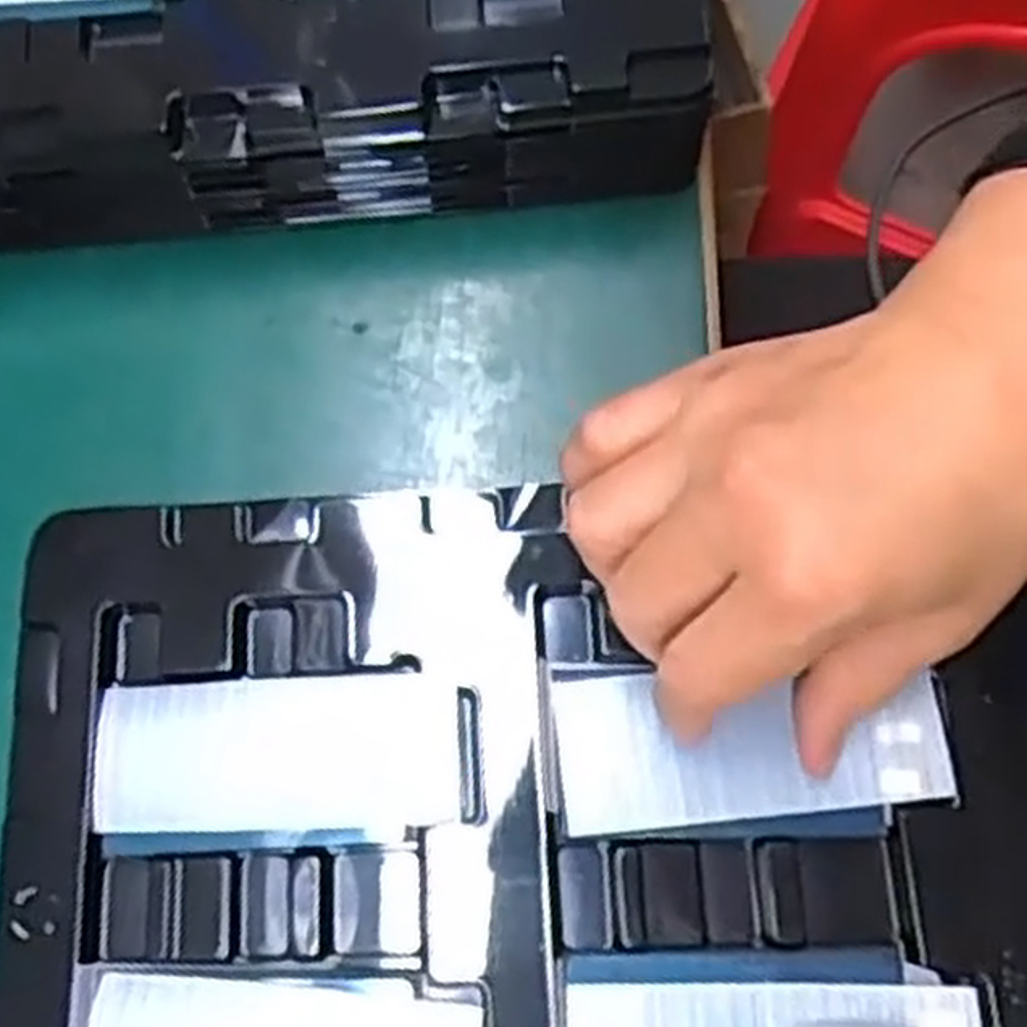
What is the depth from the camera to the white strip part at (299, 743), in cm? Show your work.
Edges: (94, 757), (460, 752)
Actual span across the view: about 9.9 cm
Apparent span = sqrt((460 - 94)^2 + (757 - 752)^2) = 366 px
Focal length: about 1260 px
Distance = focal length * actual span / apparent span = 1260 * 9.9 / 366 = 34.1 cm
